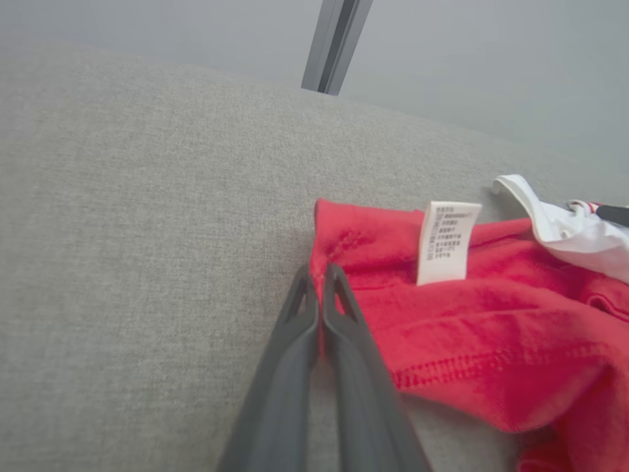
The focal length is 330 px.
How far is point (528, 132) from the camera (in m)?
0.695
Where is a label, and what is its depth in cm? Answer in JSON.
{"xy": [447, 240], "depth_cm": 11.9}
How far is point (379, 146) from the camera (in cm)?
23.9
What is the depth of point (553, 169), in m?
0.325
